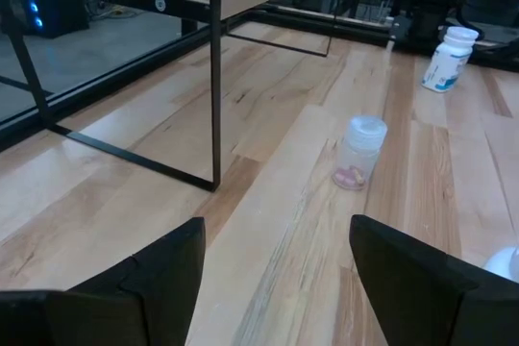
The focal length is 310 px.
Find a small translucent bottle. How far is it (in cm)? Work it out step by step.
Position in the image: (366, 129)
Edge pixels: (346, 187), (370, 117)
Size in the image = sqrt((370 - 346)^2 + (187 - 117)^2) = 74 px
Actual size ≈ 6.7 cm
Distance = focal length * actual size / size in the image = 310 * 6.7 / 74 = 28.1 cm
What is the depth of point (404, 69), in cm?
54.1
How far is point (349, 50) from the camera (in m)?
0.600
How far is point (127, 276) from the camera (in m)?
0.065
